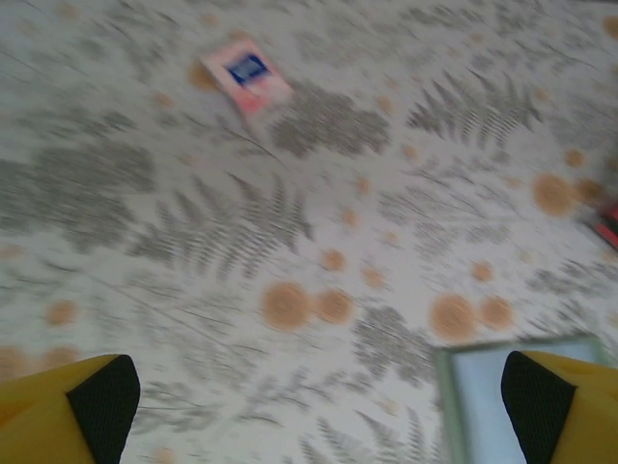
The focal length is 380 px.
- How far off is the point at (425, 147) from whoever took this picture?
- 0.377 m
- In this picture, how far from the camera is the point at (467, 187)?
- 0.370 m
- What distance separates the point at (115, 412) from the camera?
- 0.085 m
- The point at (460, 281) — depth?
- 0.340 m
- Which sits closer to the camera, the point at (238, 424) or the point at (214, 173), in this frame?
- The point at (238, 424)
